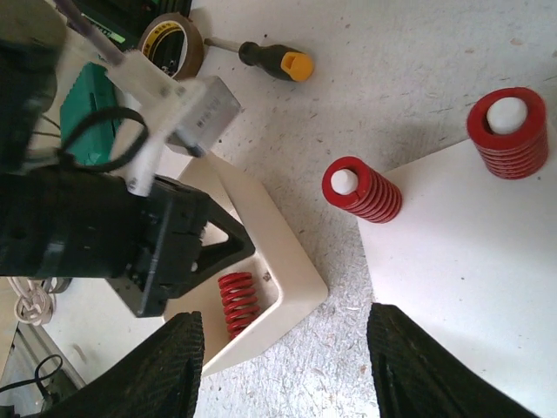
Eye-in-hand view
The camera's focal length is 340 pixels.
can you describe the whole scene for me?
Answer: two red springs stand around white pegs on the right side, by a flat white sheet on a speckled grey surface, and another red spring lies in a white bin. a screwdriver, a roll of brown tape and some green cases are toward the top left. a blurry black device covers much of the left side, and dark gripper fingers show at the bottom.
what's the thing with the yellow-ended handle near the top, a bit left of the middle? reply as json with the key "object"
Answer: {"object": "screwdriver"}
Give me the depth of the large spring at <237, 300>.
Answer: Roughly 281 millimetres.
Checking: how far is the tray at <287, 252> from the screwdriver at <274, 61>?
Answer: Best guess: 177 millimetres.
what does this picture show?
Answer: a view down onto a speckled grey work surface with red springs, a white bin and a few tools, with a black gripper in the foreground.
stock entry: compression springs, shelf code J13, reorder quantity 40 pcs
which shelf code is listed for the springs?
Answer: the shelf code listed is J13.
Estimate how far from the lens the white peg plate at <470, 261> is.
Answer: 195 millimetres or so.
